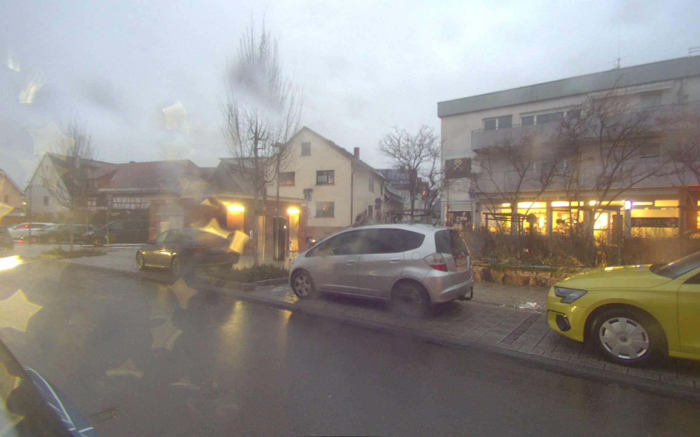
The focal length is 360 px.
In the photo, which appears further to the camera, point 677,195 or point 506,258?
point 677,195

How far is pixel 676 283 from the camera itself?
12.1ft

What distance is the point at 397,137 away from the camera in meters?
12.0

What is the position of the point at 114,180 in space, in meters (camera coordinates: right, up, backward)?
(-33.91, 5.26, -53.61)

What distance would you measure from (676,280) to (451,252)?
268 cm

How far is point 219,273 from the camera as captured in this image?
10.1 metres

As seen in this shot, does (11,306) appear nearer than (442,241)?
No

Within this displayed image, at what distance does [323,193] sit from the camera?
102ft

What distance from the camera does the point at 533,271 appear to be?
8.42 m

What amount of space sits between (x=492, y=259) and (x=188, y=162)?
50098 millimetres

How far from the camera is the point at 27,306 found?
6.68 metres

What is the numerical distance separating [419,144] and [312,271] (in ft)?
20.0

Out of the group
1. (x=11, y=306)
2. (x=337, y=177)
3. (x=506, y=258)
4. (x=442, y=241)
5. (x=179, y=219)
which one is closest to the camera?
(x=442, y=241)

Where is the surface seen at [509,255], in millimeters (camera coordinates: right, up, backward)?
(4117, -937, -9061)

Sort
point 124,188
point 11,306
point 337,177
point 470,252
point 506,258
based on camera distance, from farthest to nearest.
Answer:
point 124,188
point 337,177
point 506,258
point 11,306
point 470,252

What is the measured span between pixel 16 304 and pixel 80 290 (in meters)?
1.82

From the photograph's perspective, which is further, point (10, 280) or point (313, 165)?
point (313, 165)

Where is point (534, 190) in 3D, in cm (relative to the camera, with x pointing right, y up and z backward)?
(1167, 158, -2232)

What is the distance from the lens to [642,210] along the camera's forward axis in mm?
20219

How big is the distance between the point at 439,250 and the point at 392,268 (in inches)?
32.6

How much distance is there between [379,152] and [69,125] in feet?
53.5

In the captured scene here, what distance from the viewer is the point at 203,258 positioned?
33.9 ft

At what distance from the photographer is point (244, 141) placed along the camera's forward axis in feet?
33.3
